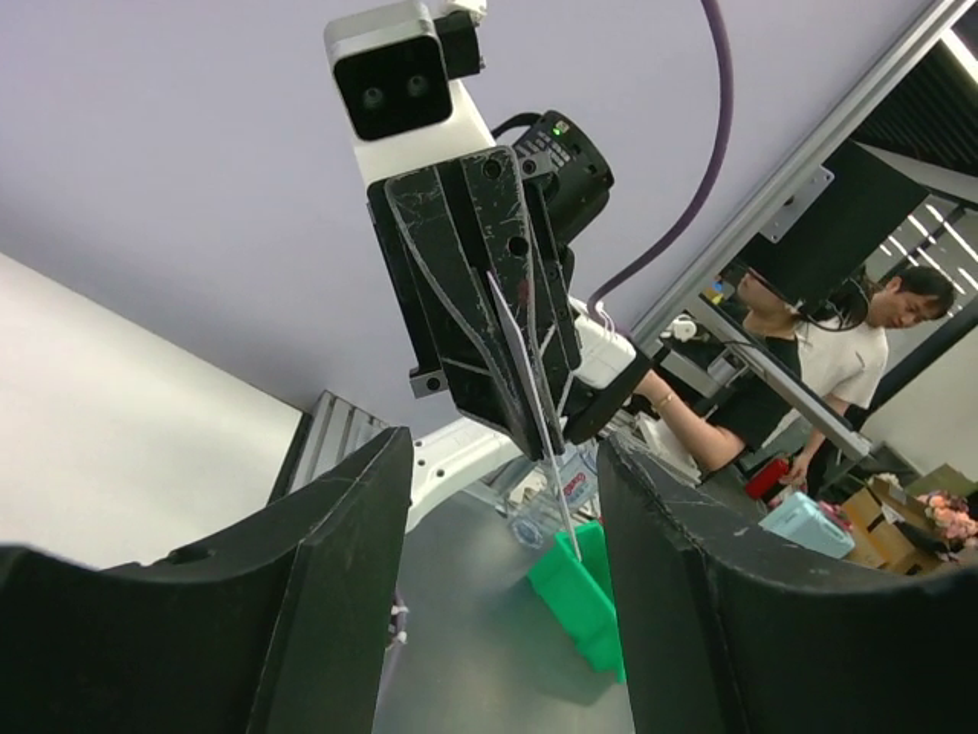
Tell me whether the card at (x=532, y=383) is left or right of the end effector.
right
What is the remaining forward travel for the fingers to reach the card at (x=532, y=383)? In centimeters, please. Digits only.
4.2
